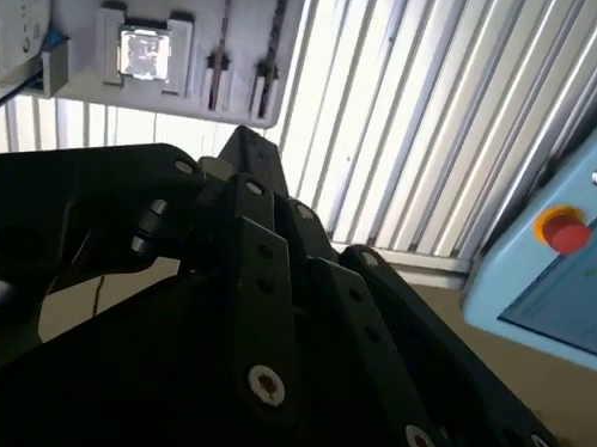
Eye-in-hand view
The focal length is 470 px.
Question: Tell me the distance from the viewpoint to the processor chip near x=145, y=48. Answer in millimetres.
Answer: 327 millimetres

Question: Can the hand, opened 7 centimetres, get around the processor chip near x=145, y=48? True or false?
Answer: true

